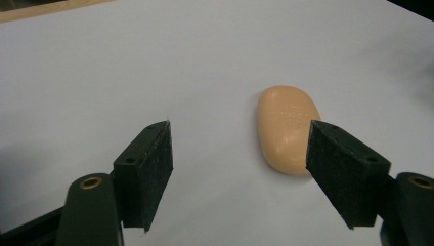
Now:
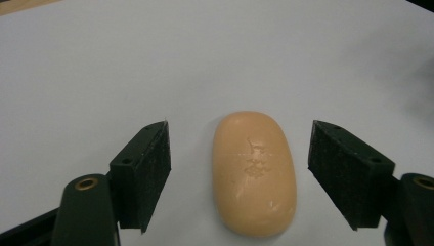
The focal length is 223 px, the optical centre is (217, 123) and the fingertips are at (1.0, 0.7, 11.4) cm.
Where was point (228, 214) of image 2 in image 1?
[272, 155]
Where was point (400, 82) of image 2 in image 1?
[410, 76]
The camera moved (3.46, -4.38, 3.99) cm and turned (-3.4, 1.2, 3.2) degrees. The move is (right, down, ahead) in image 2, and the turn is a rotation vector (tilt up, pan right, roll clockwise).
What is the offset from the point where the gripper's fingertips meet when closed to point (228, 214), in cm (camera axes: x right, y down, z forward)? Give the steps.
In image 1: (272, 155)
Lens distortion: small
Without the rotation = (272, 155) rotated by (3.4, -1.2, -3.2) degrees = (268, 139)
Parallax in y = 139 - 214 = -75 px
Pixels from centre = 139 - 123 = 16 px
Depth = (focal length * move down - pixels from centre * move ahead) / parallax = (223 * (-4.38) - 16 * 3.99) / (-75) = (-976.74 - 63.84) / (-75) = -1040.58 / (-75) = 13.9 cm
Right of the camera = (x - centre x) * depth / focal length = (228 - 217) * 13.9 / 223 = 0.7 cm
Down from the camera = (y - centre y) * depth / focal length = (214 - 123) * 13.9 / 223 = 5.7 cm
Offset = (right, down, depth) - fingertips = (0.7, 5.7, 13.9) - (1.0, 0.7, 11.4) = (-0.3, 5.0, 2.5) cm
Would the fingertips close on that exact spot? no
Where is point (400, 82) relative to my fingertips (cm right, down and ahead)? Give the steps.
In image 1: (410, 76)
Lens distortion: small
Without the rotation = (410, 76) rotated by (3.4, -1.2, -3.2) degrees = (402, 52)
Parallax in y = 52 - 82 = -30 px
Pixels from centre = 52 - 123 = -71 px
Depth = (focal length * move down - pixels from centre * move ahead) / parallax = (223 * (-4.38) - (-71) * 3.99) / (-30) = (-976.74 - (-283.29)) / (-30) = -693.45 / (-30) = 23.1 cm
Right of the camera ~ 19.2 cm
Down from the camera ~ -4.3 cm
Offset = (right, down, depth) - fingertips = (19.2, -4.3, 23.1) - (1.0, 0.7, 11.4) = (18.2, -5.0, 11.7) cm
Would the fingertips close on that exact spot? no
